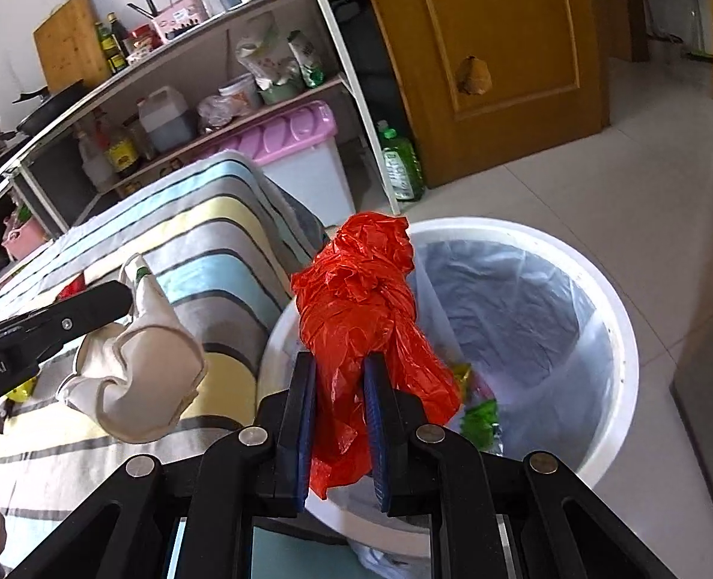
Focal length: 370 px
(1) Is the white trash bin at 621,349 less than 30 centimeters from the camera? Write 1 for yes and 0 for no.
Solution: 1
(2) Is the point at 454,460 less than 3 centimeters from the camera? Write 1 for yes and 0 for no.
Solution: 0
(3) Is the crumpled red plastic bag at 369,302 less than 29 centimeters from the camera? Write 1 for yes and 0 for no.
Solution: 1
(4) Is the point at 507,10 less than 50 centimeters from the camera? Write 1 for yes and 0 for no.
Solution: 0
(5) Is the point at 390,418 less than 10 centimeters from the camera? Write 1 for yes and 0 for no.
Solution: 1
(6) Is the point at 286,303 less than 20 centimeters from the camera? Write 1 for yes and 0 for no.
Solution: 0
